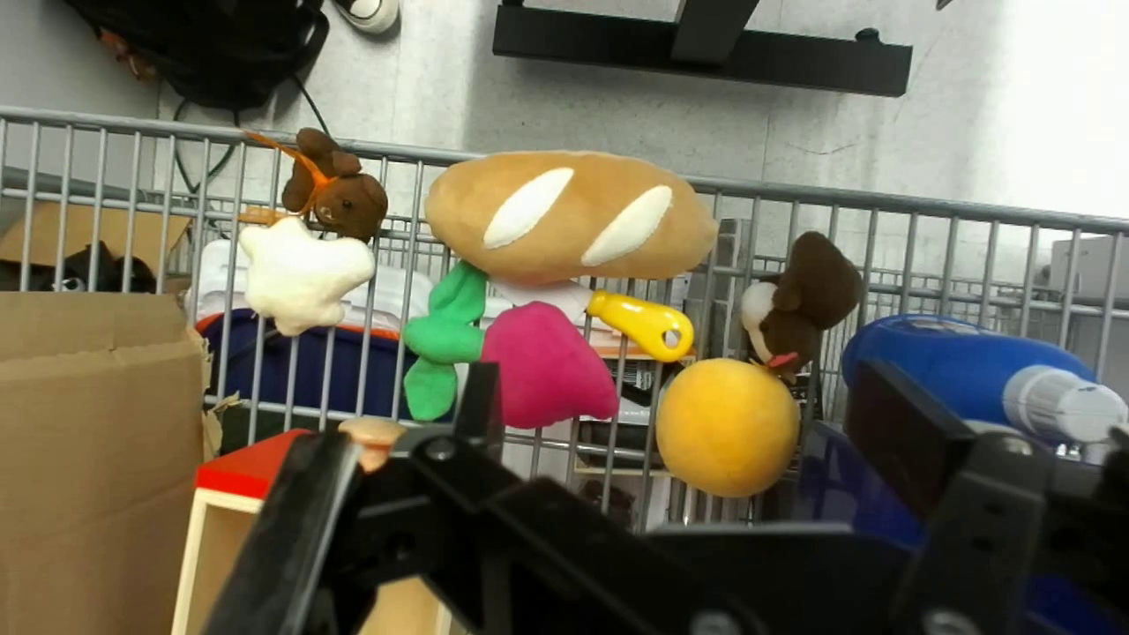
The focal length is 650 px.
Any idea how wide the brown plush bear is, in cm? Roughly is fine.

Approximately 4 centimeters.

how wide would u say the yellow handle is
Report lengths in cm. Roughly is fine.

Roughly 2 centimeters.

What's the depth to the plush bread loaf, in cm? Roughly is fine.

29 centimeters from the camera.

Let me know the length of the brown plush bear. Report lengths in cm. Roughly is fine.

I make the brown plush bear about 5 centimeters.

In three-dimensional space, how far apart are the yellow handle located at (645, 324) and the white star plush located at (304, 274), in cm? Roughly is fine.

Somewhere around 17 centimeters.

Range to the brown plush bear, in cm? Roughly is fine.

Its depth is about 32 centimeters.

